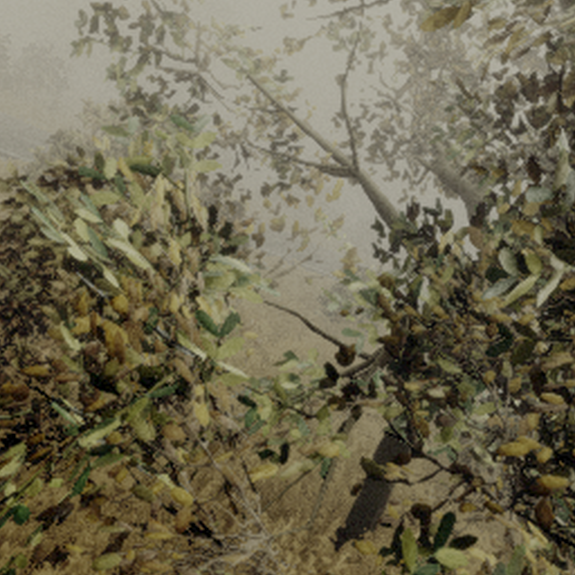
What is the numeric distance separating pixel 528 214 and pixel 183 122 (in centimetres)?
272

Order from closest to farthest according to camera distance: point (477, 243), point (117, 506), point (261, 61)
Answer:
point (477, 243), point (117, 506), point (261, 61)

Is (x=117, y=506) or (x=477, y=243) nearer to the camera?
(x=477, y=243)

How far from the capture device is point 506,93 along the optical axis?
4943 mm

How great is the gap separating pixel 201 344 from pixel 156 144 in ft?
15.8

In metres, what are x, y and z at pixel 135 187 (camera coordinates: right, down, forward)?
(-0.83, -0.55, 3.81)

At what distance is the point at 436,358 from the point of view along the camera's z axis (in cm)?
475

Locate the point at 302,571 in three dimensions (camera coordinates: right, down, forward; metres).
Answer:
(0.11, 2.52, 6.79)

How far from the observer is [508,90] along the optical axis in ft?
16.2

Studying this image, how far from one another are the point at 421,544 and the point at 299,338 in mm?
13030

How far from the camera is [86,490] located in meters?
3.23

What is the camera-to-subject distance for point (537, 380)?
3.51m

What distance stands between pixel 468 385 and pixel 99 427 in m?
2.75

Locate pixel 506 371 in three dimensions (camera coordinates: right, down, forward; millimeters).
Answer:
(1355, 498, 4636)

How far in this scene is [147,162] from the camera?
3.88 m

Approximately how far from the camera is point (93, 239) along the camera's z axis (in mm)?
3084

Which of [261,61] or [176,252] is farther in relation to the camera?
[261,61]

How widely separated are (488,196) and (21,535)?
15.0ft

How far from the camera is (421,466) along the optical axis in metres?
11.1

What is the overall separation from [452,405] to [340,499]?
15.9 feet

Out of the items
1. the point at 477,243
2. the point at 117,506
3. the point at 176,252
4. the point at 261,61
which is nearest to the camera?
the point at 176,252

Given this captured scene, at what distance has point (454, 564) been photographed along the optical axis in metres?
3.21
